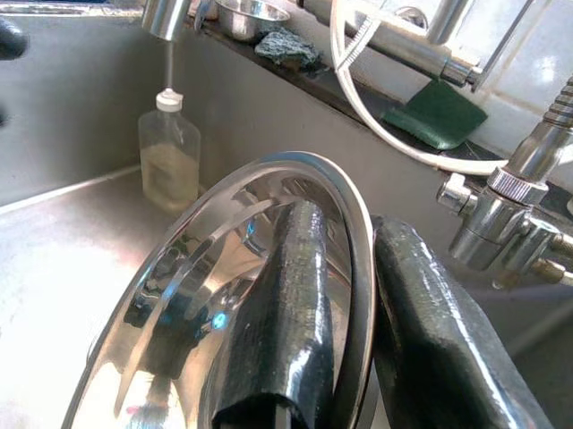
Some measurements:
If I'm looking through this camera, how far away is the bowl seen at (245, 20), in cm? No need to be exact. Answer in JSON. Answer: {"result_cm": 40}
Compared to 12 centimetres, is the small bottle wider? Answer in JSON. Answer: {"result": false}
